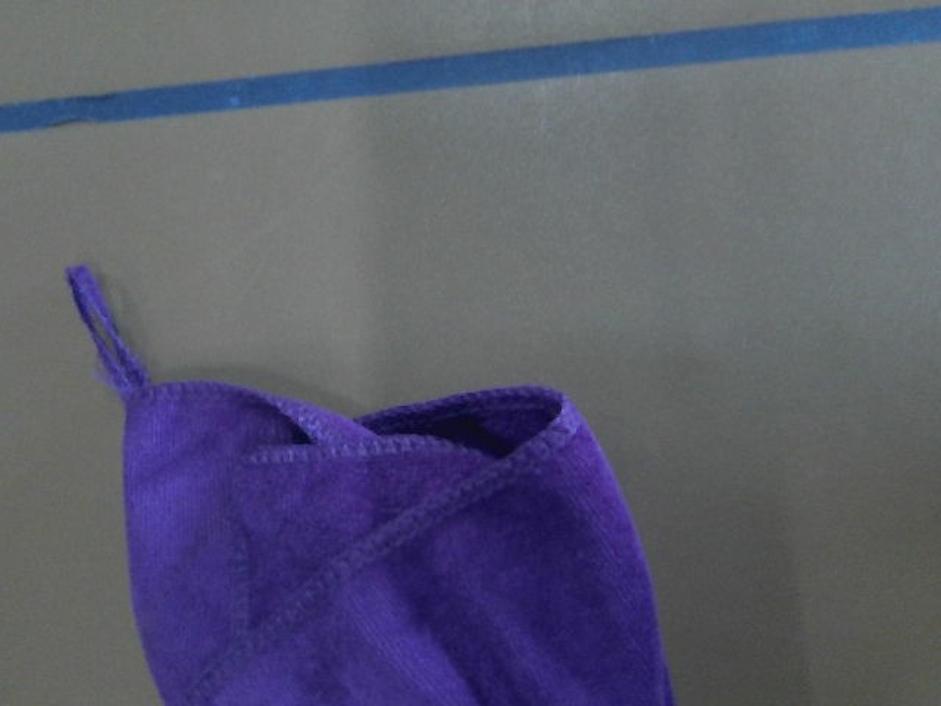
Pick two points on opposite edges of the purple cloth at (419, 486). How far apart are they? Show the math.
Actual span ≈ 13.3 cm
Edges: (125, 486), (616, 486)
Span in pixels = 616 - 125 = 491 px
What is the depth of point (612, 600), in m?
0.156
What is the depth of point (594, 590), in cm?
15.6
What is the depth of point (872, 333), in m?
0.182
